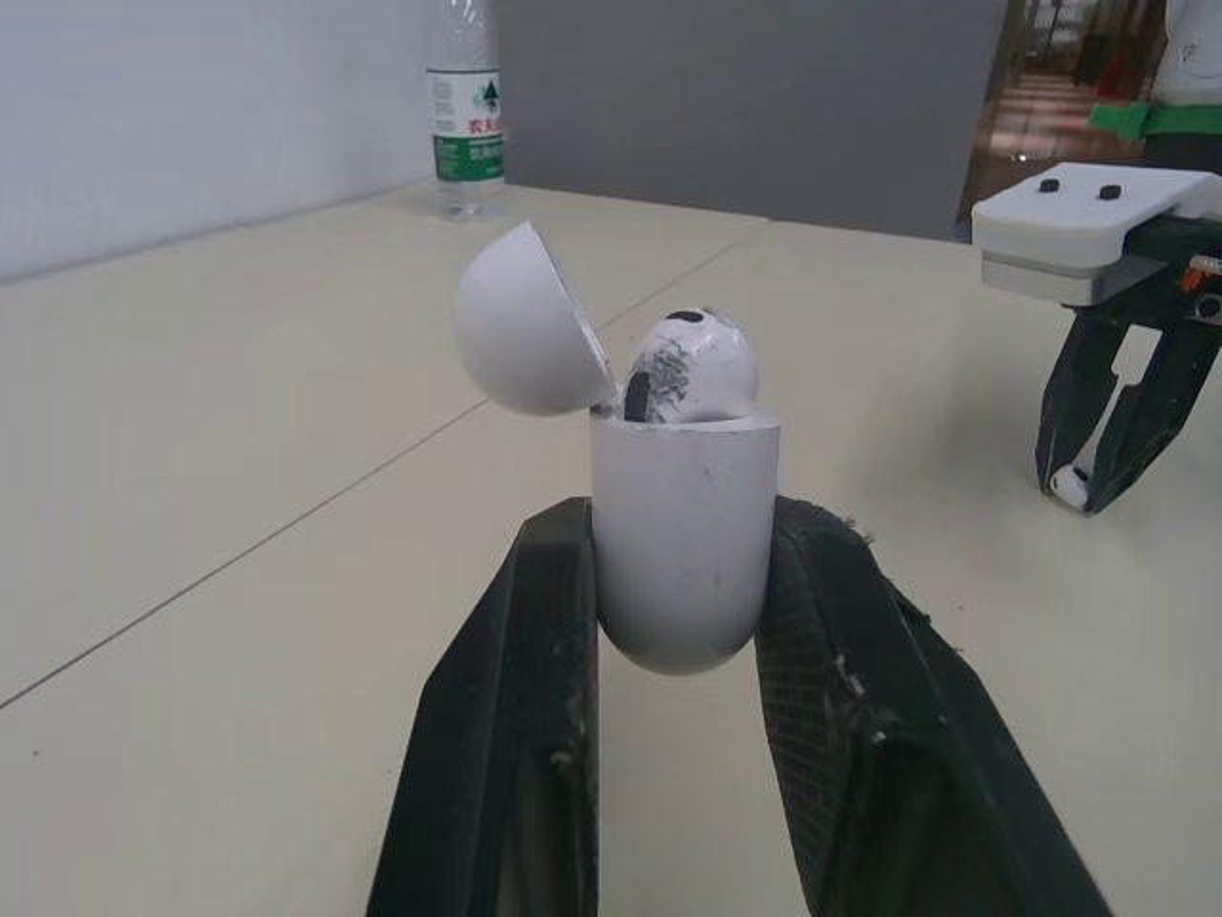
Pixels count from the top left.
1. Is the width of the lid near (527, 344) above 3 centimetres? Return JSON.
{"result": false}
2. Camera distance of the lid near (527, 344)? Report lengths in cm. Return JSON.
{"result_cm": 7.7}
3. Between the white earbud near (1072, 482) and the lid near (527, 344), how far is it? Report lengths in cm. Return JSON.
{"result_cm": 27.7}
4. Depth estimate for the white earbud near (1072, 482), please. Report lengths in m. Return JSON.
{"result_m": 0.283}
